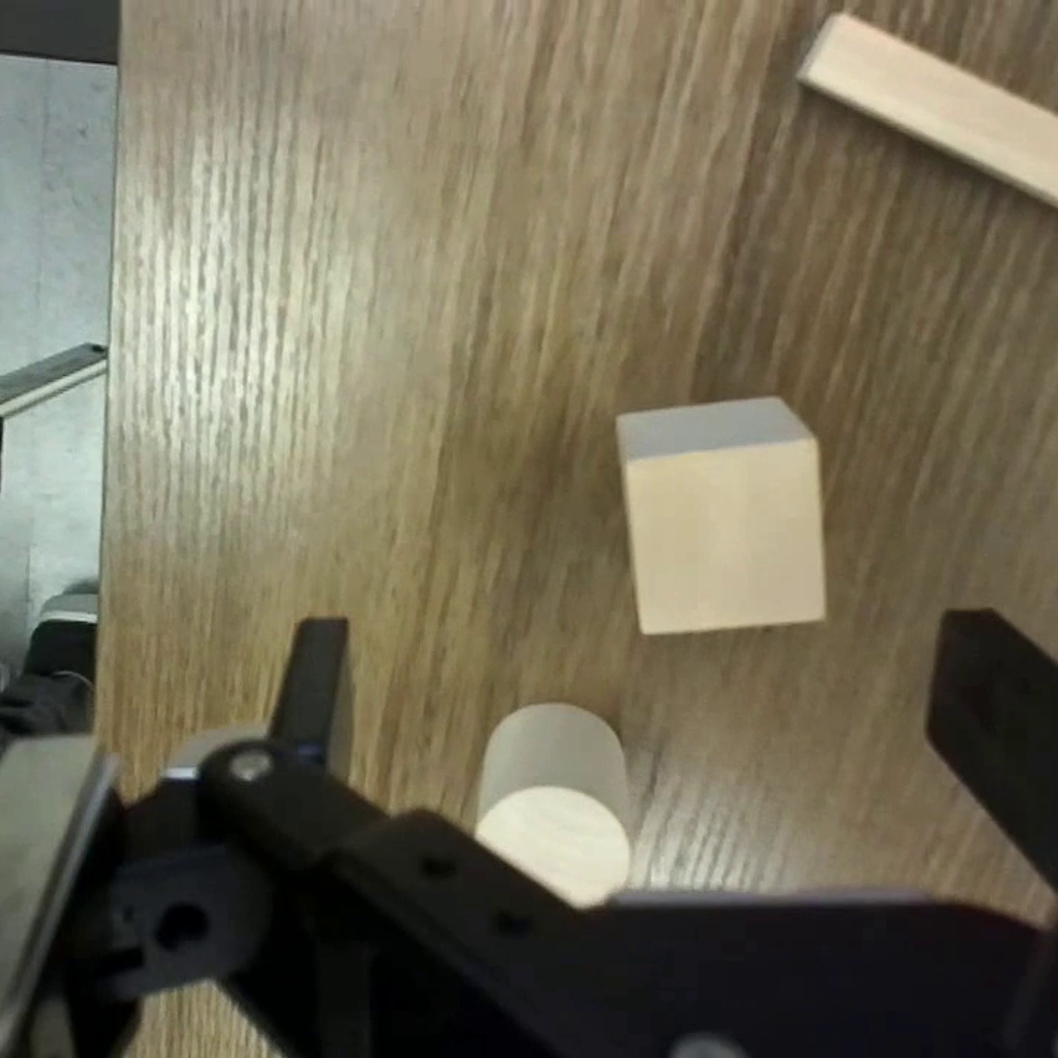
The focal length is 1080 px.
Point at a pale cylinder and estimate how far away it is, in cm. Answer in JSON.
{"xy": [551, 795], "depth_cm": 19.6}
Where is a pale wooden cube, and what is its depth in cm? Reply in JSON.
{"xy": [720, 460], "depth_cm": 16.5}
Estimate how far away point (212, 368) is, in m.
0.20
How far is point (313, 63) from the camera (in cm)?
18.2
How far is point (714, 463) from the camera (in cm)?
16.6
